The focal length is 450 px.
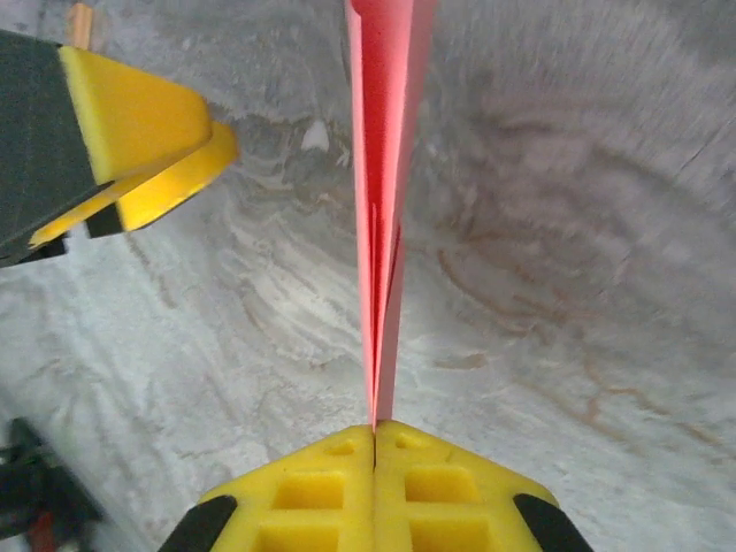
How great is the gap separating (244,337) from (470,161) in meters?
0.169

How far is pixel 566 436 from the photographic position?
0.164 metres

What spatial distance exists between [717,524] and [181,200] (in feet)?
0.753

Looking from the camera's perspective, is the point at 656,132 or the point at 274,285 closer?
the point at 656,132

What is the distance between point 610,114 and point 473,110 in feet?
0.184

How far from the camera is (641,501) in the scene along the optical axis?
0.148 m

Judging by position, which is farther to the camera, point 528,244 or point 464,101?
point 464,101

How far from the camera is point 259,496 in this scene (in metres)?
0.064

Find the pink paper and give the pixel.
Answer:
(385, 173)

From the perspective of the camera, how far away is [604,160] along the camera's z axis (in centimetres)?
16.5

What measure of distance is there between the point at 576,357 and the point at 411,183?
0.347 feet

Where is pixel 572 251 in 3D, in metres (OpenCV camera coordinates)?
(0.077, -0.010, 0.169)

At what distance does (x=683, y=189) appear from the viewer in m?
0.150

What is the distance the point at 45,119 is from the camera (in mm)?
113

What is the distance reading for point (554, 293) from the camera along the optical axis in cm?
17.1

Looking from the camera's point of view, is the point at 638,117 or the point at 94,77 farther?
the point at 638,117

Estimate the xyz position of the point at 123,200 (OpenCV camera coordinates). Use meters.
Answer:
(-0.108, -0.033, 0.196)

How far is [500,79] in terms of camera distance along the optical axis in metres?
0.192
